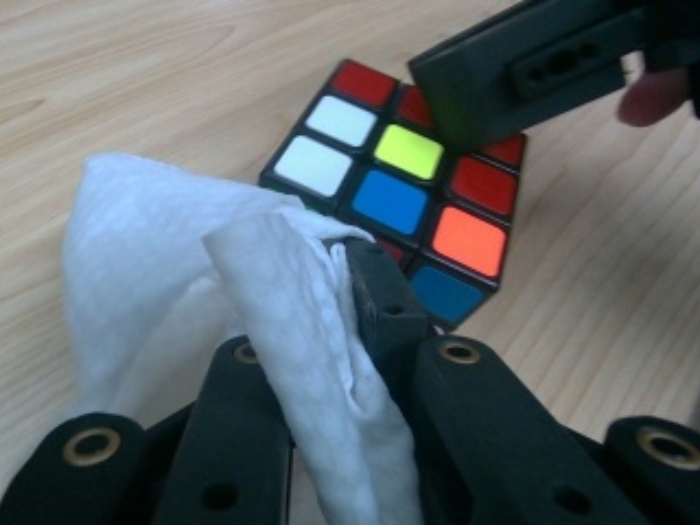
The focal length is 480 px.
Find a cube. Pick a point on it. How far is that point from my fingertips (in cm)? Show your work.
Where the fingertips would meet: at (326, 271), depth ≈ 11.2 cm
Cube: at (401, 187), depth ≈ 11.0 cm
Ahead = object depth - fingertip depth = 11.0 - 11.2 = -0.2 cm
Right of the fingertips ≈ 1.7 cm
Down from the fingertips ≈ -2.0 cm
Total distance = √(ahead² + right² + down²) = √((-0.2)² + 1.7² + (-2.0)²) = 2.6 cm
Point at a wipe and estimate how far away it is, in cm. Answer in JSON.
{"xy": [180, 263], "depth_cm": 9.5}
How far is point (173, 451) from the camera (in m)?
0.067
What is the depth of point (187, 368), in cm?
9.8
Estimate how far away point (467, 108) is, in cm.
10.9
